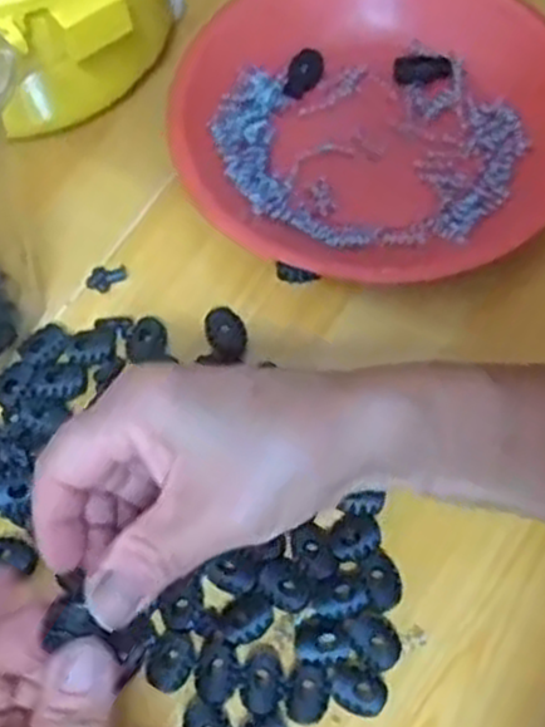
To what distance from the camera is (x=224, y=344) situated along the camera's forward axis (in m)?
0.444

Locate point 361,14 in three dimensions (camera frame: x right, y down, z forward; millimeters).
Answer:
(46, -178, 512)

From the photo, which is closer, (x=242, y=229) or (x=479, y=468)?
(x=479, y=468)

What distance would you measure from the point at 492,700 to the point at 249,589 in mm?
104

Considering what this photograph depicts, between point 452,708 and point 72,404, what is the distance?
0.208 m

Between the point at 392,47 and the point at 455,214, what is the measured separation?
110 millimetres

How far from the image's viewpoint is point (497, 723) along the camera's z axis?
1.182 feet

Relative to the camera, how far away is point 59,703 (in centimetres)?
29.4

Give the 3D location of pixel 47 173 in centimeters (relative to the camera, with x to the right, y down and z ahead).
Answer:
(-11.1, -9.3, 49.4)

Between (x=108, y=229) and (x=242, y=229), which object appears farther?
(x=108, y=229)

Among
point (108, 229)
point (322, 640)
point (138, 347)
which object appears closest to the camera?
point (322, 640)

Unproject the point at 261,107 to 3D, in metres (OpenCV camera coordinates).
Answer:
(-0.005, -0.127, 0.496)

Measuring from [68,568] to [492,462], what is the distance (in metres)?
0.152

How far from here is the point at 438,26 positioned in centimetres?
50.9

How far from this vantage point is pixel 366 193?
46.9cm

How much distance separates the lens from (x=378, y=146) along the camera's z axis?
484mm

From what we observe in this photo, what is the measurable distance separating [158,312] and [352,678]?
19.3 centimetres

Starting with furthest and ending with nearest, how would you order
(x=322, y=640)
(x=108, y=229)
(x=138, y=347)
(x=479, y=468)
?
(x=108, y=229) > (x=138, y=347) > (x=322, y=640) > (x=479, y=468)

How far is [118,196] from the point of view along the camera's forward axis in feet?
1.670

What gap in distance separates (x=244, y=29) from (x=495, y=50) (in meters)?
0.127

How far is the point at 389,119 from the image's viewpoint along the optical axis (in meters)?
0.494

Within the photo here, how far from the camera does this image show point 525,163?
1.544ft
